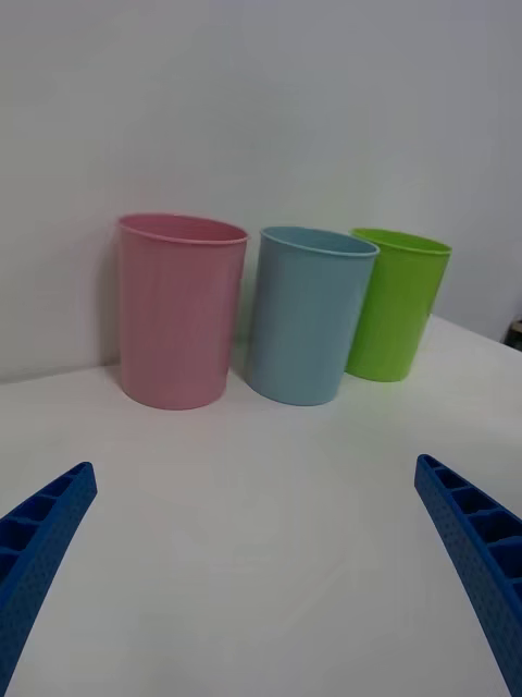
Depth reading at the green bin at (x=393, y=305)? 0.648 meters
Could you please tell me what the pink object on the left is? It is an open-topped, round bin or cup-like container.
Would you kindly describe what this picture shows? Three open bins, one pink, one light blue and one lime green, stand in a row on a white surface near a pale wall, with two dark blue gripper fingers in the foreground.
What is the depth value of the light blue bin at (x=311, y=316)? 0.550 meters
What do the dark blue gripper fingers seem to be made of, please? They seem to be made of plastic or a similar molded material.
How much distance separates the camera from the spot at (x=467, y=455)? 0.534 meters
